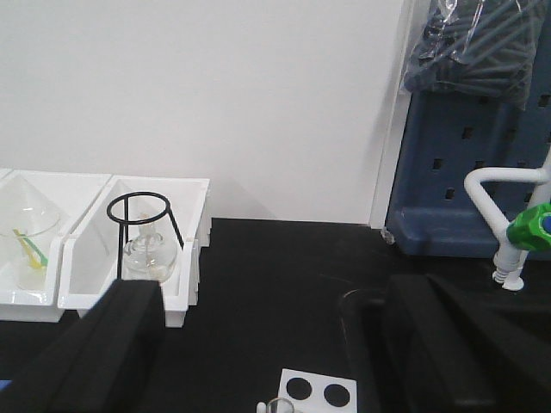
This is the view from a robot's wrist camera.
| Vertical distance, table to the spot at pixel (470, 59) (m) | 0.323 |
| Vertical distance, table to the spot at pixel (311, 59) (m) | 0.293 |
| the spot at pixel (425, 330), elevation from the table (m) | 0.368 |
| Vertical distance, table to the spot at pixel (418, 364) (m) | 0.363 |
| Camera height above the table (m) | 0.435 |
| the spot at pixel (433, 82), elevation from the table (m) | 0.291 |
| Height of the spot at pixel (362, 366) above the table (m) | 0.000 |
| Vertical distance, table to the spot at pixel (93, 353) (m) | 0.368 |
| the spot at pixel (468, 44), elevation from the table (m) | 0.341 |
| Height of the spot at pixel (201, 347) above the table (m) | 0.000 |
